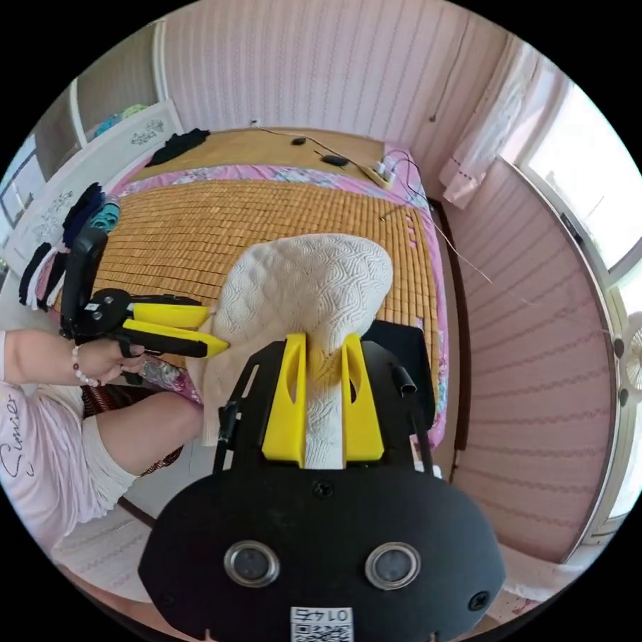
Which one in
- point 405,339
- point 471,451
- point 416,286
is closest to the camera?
point 405,339

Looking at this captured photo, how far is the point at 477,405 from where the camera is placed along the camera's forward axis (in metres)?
0.95

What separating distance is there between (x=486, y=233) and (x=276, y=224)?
147.7 cm

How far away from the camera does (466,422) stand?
3.217ft

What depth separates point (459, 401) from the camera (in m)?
1.11

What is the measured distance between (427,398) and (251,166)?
1.38m

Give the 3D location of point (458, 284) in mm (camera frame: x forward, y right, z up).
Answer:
(1435, 1168, 328)

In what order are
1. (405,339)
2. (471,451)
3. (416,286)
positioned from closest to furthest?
(405,339), (416,286), (471,451)

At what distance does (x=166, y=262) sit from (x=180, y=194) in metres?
0.55

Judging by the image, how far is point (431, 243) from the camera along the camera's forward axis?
760mm

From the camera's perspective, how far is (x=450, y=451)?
0.97 metres

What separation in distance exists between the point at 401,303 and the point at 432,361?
20.8 cm

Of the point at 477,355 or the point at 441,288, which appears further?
the point at 477,355

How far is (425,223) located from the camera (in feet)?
2.67

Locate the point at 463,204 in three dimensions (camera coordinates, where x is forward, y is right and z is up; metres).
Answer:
(1.256, 1.193, 1.013)

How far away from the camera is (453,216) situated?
1.51 meters

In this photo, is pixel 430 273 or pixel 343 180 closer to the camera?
pixel 430 273

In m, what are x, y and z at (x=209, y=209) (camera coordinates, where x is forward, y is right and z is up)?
(0.742, -0.499, 0.510)

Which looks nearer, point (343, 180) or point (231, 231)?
point (231, 231)

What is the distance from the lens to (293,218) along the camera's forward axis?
2.404 ft

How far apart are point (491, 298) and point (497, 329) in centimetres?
22.9

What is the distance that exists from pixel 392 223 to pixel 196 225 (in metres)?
0.84

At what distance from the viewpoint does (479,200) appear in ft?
3.66
